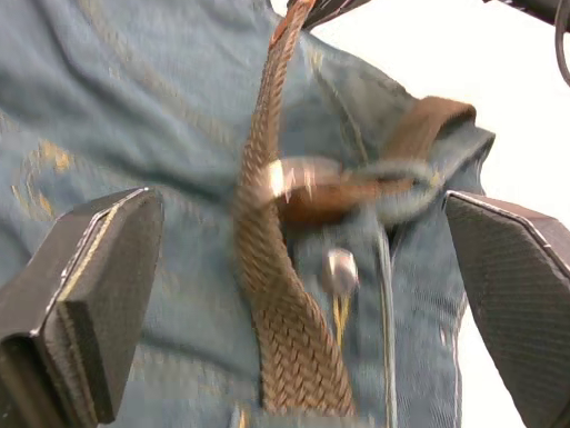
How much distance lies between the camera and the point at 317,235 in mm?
196

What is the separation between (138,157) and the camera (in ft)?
0.76

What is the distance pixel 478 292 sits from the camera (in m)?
0.09

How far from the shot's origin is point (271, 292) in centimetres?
17.9

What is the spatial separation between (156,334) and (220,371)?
2.9cm

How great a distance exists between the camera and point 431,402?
18.0cm

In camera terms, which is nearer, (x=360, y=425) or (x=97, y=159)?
(x=360, y=425)

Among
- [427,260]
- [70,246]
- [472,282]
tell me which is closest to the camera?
[70,246]

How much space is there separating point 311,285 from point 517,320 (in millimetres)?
119

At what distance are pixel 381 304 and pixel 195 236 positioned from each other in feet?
0.29

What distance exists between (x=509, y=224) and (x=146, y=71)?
0.835ft

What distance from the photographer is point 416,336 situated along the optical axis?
0.637 feet

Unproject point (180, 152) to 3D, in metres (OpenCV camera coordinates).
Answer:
(-0.058, -0.034, 0.240)

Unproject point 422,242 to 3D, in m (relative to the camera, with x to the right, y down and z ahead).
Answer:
(0.068, 0.014, 0.221)

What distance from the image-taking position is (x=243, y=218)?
0.17 metres

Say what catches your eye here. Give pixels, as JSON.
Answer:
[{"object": "buckle", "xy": [291, 179]}]

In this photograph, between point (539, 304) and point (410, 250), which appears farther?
point (410, 250)

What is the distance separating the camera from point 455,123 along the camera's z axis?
0.21 m
